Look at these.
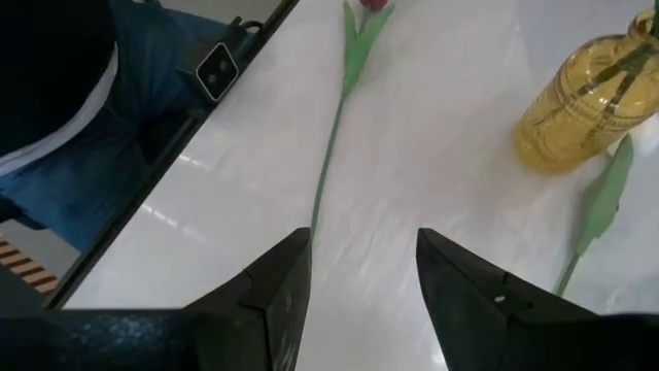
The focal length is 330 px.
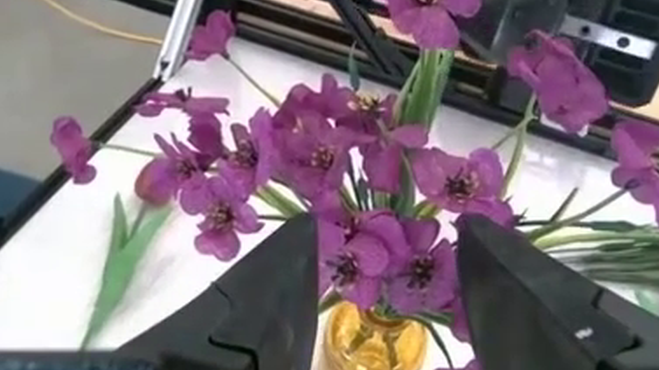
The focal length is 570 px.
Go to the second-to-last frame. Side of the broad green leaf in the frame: right.
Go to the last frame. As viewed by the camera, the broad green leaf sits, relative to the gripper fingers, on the left.
